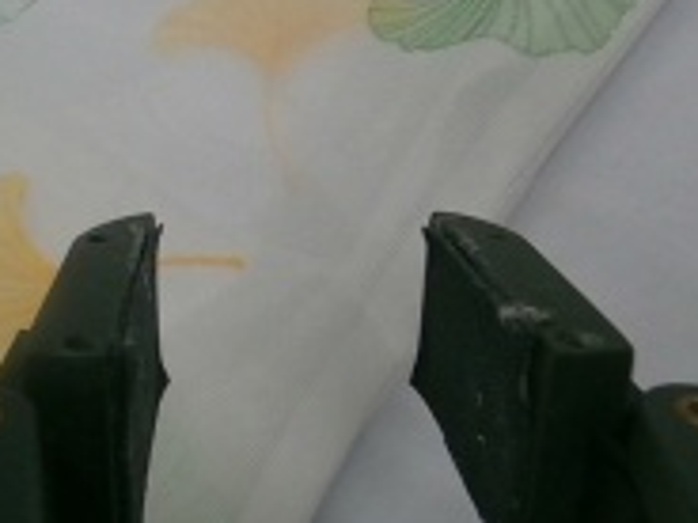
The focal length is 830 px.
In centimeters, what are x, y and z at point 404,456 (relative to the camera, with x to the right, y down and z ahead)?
(0.9, 3.5, 15.0)

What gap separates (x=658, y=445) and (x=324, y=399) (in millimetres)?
89

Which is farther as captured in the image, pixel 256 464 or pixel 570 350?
pixel 256 464

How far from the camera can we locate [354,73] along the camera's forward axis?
17.7 cm

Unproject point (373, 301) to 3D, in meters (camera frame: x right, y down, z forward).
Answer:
(0.004, 0.008, 0.159)

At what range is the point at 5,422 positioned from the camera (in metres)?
0.065

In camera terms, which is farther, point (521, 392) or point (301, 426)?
point (301, 426)

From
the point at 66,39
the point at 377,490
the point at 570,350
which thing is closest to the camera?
the point at 570,350

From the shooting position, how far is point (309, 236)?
0.164 meters

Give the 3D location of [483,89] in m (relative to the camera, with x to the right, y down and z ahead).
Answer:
(0.027, -0.036, 0.175)

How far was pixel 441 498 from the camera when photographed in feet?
0.485

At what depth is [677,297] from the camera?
157 millimetres

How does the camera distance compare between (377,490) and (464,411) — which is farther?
(377,490)

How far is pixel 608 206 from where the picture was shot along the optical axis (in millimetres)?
164

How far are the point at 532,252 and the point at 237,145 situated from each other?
0.297 feet

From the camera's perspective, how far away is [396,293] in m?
0.159

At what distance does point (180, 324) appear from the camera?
0.158 meters

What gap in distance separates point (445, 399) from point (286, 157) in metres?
0.085

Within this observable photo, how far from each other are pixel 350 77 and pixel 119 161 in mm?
53

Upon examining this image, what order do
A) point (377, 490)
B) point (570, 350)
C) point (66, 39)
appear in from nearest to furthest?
point (570, 350), point (377, 490), point (66, 39)

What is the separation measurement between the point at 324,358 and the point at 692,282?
0.068m

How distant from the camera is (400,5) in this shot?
18.3 cm
